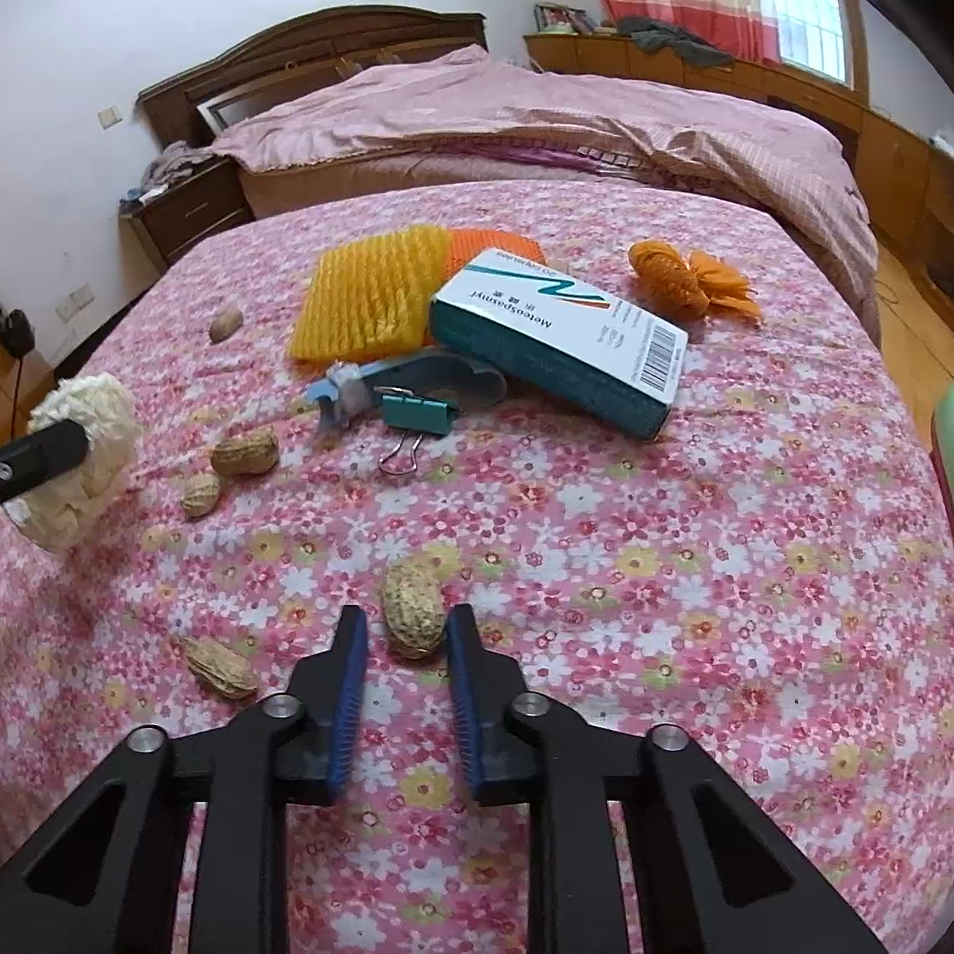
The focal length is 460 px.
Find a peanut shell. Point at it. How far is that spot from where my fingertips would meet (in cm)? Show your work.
Where the fingertips would meet: pixel (413, 627), depth ≈ 12.9 cm
Peanut shell: pixel (414, 604), depth ≈ 11.9 cm
Ahead = object depth - fingertip depth = 11.9 - 12.9 = -1.0 cm
Right of the fingertips ≈ 0.0 cm
Down from the fingertips ≈ -0.9 cm
Straight-line distance = √(ahead² + right² + down²) = √((-1.0)² + 0.0² + (-0.9)²) = 1.3 cm
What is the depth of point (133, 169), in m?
1.210
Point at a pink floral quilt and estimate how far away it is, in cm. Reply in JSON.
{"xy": [748, 577], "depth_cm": 10.7}
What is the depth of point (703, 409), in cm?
14.2
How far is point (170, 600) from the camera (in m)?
0.149
